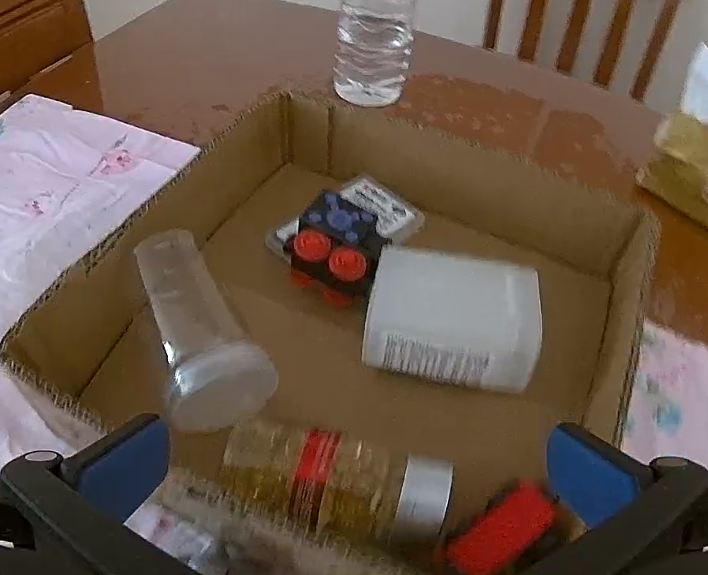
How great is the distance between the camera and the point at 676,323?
13.78 inches

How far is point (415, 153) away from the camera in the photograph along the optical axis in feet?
1.18

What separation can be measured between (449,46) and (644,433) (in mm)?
449

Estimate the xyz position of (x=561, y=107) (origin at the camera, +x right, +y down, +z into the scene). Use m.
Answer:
(0.197, -0.171, 0.516)

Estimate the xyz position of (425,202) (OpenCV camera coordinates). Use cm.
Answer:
(4.6, -5.6, 38.0)

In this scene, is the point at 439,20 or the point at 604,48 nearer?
the point at 604,48

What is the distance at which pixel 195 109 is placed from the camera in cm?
48.4

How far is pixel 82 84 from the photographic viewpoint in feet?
1.69

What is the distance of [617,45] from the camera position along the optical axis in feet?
3.29

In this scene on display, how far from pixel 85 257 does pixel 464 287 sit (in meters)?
0.18

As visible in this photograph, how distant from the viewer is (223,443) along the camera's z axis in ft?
0.89

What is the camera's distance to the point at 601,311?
0.34 meters

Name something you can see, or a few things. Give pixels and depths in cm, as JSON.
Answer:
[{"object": "cardboard box", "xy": [629, 346], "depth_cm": 24.8}]

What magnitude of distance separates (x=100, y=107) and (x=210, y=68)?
11.5cm

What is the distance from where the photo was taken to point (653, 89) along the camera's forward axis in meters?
1.09

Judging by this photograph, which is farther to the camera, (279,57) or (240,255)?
(279,57)

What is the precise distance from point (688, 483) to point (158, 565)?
0.254 ft

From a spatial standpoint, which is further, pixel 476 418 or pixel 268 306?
pixel 268 306
